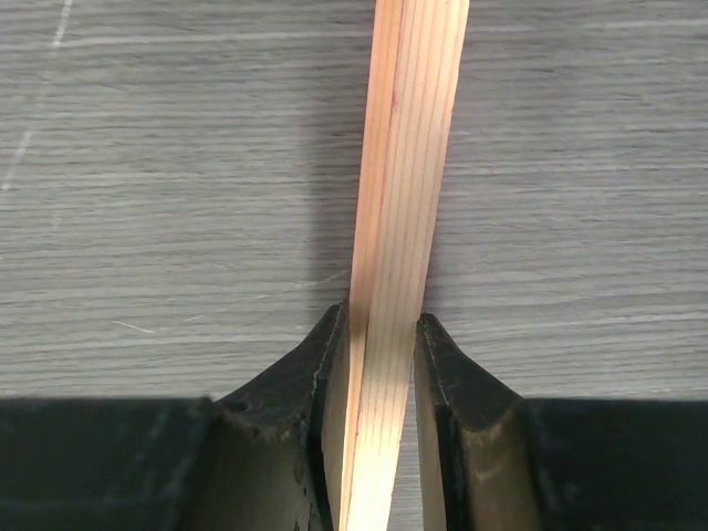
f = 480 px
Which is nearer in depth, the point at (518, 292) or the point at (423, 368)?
the point at (423, 368)
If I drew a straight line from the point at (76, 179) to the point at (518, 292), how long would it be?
roughly 0.138 meters
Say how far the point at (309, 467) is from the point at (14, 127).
roughly 0.127 meters
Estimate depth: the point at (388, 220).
roughly 0.123 meters
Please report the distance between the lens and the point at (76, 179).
roughly 0.144 meters
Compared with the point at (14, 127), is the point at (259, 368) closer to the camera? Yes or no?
no
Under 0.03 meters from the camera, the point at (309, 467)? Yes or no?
no
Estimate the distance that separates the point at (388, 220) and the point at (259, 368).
roughly 0.077 meters
